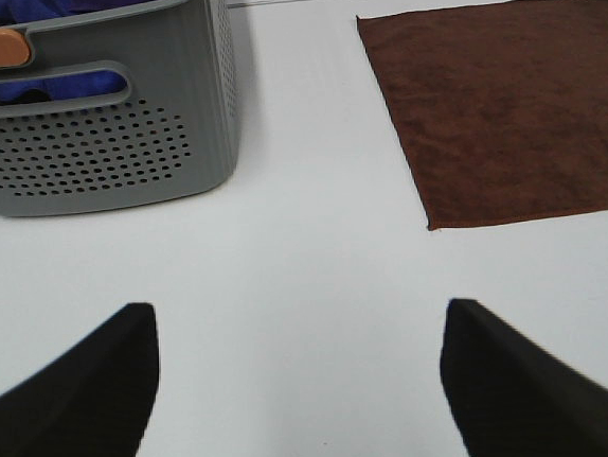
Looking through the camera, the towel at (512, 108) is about 0.539 meters away.
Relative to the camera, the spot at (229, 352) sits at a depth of 0.388 meters.
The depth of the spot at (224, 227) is 0.458 meters.
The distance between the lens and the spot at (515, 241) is 0.441 meters.
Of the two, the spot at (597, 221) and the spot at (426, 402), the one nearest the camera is the spot at (426, 402).
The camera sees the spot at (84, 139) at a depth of 0.387 meters.
